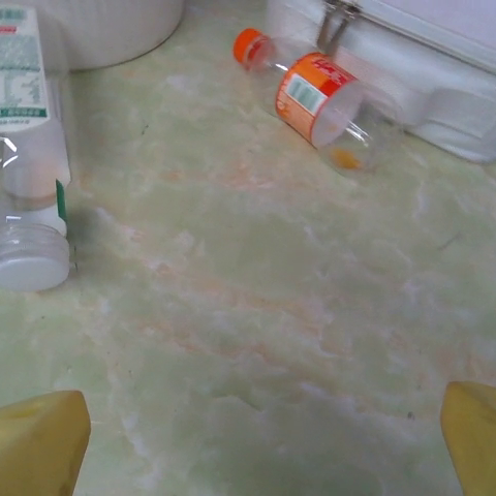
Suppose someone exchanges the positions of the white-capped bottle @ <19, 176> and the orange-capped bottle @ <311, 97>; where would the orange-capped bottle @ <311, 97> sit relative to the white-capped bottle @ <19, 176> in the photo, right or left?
left
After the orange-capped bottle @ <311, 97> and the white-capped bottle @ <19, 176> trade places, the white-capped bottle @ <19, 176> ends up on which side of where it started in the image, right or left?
right
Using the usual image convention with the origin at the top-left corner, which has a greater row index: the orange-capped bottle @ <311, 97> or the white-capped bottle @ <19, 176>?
the white-capped bottle
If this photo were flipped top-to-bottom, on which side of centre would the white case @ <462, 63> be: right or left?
right
